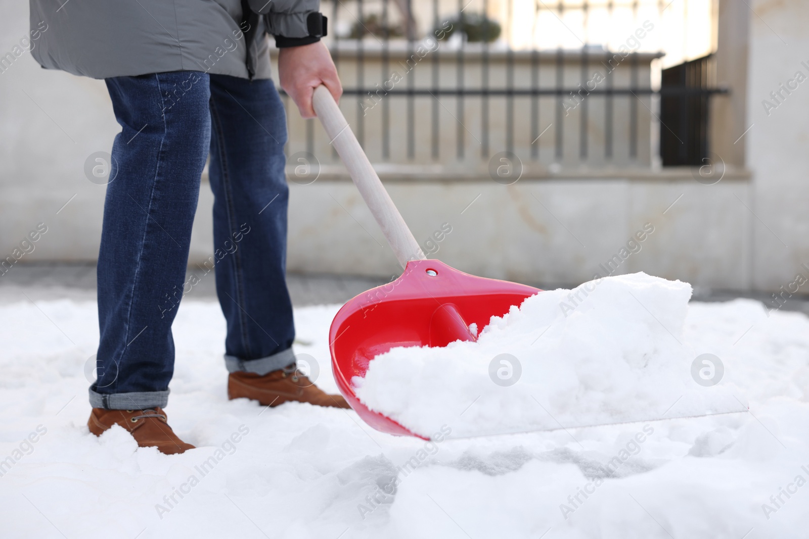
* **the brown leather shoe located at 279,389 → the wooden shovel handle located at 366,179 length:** 0.5 m.
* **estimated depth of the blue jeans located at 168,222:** 1.5 m.
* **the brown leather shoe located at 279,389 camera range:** 1.9 m.
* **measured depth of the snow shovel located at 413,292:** 1.5 m.
